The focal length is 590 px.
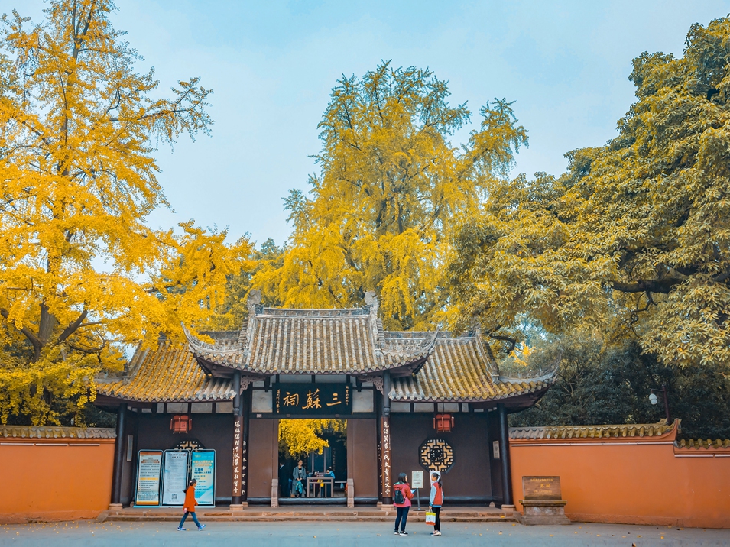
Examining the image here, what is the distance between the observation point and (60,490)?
11.1 m

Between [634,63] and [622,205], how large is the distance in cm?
400

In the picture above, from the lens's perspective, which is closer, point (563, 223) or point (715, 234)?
point (715, 234)

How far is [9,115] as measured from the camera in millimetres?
11577

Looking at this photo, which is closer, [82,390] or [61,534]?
[61,534]

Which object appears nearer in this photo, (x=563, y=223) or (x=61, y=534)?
(x=61, y=534)

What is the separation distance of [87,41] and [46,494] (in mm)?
10055

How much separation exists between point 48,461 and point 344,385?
19.6 ft

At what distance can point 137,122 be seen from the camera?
13.1 metres

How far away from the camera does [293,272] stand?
17.9 metres

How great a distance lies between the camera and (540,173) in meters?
14.4

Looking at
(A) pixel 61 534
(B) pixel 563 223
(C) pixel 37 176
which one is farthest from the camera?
(B) pixel 563 223

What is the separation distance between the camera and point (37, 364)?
35.8 feet

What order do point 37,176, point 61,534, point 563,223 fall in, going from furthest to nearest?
point 563,223 > point 37,176 > point 61,534

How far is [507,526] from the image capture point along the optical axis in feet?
35.8

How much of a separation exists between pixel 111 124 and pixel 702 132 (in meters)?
12.3

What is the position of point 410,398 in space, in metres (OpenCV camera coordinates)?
(0.93, 2.59, 12.19)

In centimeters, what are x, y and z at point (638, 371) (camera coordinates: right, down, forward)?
(674, 242, 1466)

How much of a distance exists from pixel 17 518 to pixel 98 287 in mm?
4483

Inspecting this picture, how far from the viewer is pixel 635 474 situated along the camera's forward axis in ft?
36.6

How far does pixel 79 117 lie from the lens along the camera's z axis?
1297 centimetres

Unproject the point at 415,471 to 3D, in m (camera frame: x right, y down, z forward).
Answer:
(1.07, 4.21, 12.49)

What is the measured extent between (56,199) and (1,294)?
227 centimetres
